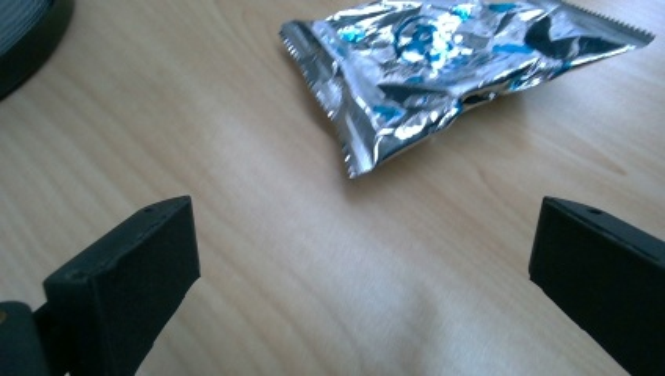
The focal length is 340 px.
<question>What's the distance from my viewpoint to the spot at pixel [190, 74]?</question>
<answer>Approximately 18.8 cm.</answer>
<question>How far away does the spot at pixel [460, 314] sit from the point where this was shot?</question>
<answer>Approximately 13.6 cm.</answer>
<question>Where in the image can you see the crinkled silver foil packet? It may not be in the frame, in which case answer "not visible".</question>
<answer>[439, 65]</answer>
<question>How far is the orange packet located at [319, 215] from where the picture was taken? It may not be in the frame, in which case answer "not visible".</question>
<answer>not visible</answer>
